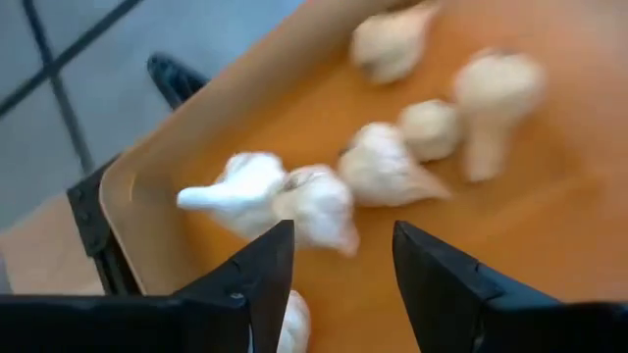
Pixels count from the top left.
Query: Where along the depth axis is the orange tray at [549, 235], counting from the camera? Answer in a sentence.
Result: By my estimate, the orange tray at [549, 235] is 6.8in from the camera.
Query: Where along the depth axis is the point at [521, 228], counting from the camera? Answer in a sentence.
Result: By my estimate, the point at [521, 228] is 7.0in from the camera.
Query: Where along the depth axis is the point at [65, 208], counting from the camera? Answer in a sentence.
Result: By my estimate, the point at [65, 208] is 10.8in from the camera.
